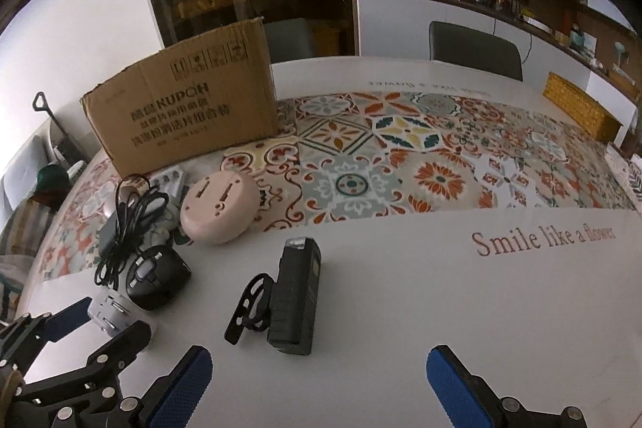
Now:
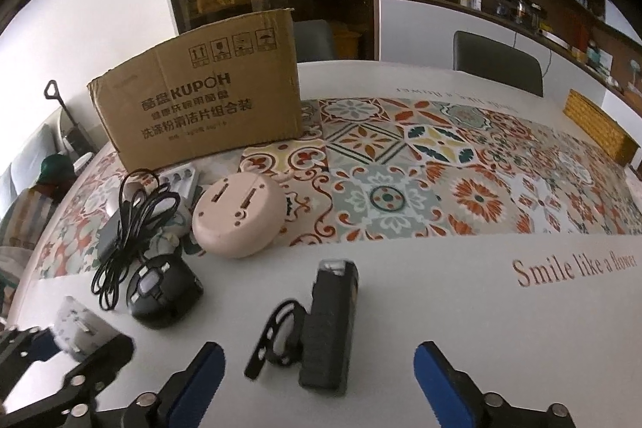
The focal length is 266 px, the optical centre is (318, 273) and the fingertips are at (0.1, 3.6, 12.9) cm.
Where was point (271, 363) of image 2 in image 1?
[248, 328]
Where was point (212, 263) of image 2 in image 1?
[199, 250]
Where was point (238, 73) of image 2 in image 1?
[215, 82]
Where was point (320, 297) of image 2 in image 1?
[285, 268]
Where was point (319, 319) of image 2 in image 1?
[284, 286]
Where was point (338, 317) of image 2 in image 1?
[299, 283]
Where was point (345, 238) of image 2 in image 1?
[312, 221]
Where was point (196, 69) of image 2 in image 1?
[178, 81]
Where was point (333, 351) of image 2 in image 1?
[295, 312]
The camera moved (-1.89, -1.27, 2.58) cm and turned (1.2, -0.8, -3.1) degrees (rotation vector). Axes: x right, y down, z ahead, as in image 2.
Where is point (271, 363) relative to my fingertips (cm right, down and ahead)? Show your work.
In image 1: (248, 328)
Lens distortion: too large to triangulate
Depth ≈ 13.6 cm
Right of the camera ≈ -2.5 cm
Down from the camera ≈ 4.8 cm
Offset = (right, down, depth) − fingertips = (-2.5, 4.8, 13.6) − (0.1, 3.6, 12.9) = (-2.6, 1.2, 0.7) cm
Between the fingers? maybe
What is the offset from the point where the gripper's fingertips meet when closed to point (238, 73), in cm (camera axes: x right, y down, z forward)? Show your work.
In image 1: (215, 82)
Lens distortion: too large to triangulate
Depth ≈ 18.8 cm
Right of the camera ≈ -7.4 cm
Down from the camera ≈ -18.6 cm
Offset = (right, down, depth) − fingertips = (-7.4, -18.6, 18.8) − (0.1, 3.6, 12.9) = (-7.5, -22.2, 5.9) cm
Between the fingers? no
